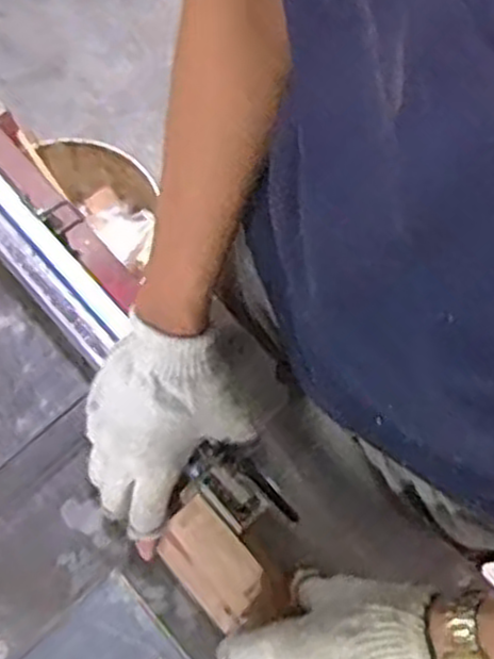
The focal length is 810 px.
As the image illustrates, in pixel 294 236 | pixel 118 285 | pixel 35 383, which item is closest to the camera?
pixel 294 236

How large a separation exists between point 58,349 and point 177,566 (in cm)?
19.0

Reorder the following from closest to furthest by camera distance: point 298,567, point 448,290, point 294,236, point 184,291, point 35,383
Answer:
point 448,290 < point 294,236 < point 184,291 < point 298,567 < point 35,383

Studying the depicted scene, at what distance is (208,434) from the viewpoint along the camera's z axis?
0.573m

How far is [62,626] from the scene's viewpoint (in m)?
0.597

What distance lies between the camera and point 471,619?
18.33 inches

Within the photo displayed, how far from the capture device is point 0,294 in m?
0.671

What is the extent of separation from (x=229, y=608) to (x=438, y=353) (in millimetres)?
307

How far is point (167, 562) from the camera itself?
60.2 cm

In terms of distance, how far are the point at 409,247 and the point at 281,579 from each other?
1.102ft

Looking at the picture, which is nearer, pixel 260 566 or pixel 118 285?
pixel 260 566

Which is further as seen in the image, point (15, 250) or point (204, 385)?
point (15, 250)

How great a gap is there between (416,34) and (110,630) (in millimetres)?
482

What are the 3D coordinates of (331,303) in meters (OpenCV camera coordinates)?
(0.042, -0.013, 0.399)

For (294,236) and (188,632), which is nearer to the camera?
(294,236)

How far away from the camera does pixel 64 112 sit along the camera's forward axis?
144.6 cm

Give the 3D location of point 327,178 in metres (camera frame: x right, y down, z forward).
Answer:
(0.035, -0.066, 0.347)

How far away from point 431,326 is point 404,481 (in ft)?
0.813

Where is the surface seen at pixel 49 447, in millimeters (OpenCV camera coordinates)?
(-149, 88, 632)

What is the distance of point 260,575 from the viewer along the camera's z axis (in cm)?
58.4

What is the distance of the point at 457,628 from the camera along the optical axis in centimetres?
46.7

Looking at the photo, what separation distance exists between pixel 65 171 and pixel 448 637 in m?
0.894

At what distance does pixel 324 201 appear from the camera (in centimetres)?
35.5
